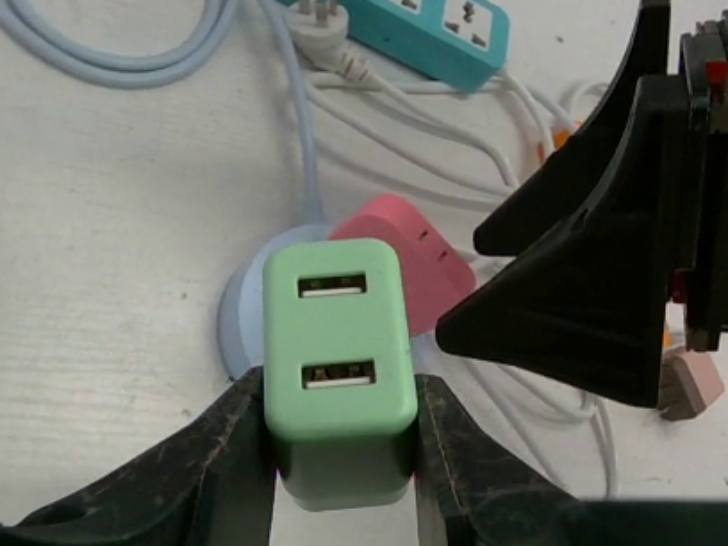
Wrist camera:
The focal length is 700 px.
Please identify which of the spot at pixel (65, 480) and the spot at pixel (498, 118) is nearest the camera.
spot at pixel (65, 480)
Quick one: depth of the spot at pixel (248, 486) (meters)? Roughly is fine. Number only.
0.09
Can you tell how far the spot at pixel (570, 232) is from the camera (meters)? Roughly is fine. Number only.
0.21
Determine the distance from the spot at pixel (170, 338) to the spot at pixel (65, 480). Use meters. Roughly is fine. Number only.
0.08
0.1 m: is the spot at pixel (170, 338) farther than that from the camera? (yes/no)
yes
